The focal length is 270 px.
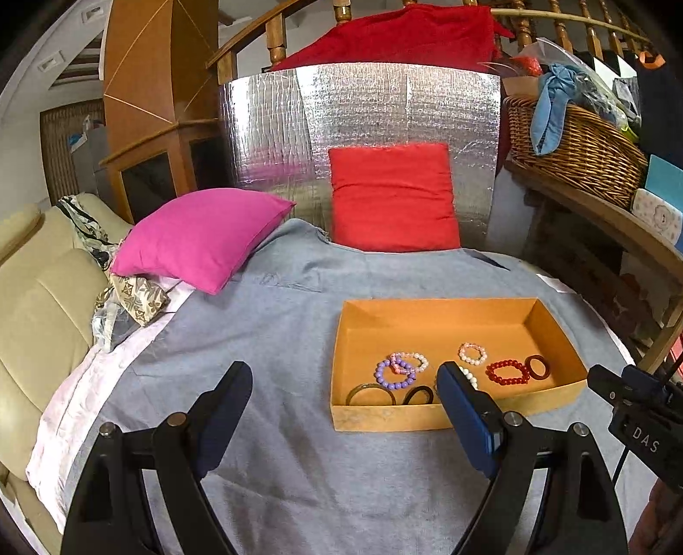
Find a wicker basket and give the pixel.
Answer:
(576, 147)

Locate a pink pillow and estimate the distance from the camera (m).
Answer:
(200, 236), 0.470 m

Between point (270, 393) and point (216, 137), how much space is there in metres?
0.936

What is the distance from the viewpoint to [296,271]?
1.892 feet

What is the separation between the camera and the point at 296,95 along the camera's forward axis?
753 mm

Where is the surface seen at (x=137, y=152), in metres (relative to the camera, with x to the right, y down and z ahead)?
(-0.716, -0.455, 0.656)

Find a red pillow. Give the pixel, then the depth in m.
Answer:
(392, 194), 0.790 m

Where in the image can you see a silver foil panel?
[360, 121]

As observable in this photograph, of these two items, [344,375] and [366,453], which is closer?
[366,453]

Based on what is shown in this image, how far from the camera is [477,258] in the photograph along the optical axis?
0.658 meters

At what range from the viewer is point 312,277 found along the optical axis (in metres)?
0.573

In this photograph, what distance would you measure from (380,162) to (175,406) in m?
0.852

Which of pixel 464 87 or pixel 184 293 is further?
pixel 464 87

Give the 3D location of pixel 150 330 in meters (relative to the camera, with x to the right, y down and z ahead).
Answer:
(-0.458, 0.120, 0.509)

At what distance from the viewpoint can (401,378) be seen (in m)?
0.346

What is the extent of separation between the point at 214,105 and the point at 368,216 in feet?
2.473

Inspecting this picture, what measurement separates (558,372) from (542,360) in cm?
4.0

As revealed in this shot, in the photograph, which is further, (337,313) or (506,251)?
(506,251)

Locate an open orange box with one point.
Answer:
(433, 316)

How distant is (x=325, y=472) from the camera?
0.807 feet

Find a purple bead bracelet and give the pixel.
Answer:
(394, 374)

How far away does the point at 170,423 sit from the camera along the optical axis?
0.063 meters

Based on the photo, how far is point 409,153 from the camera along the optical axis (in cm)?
80.3
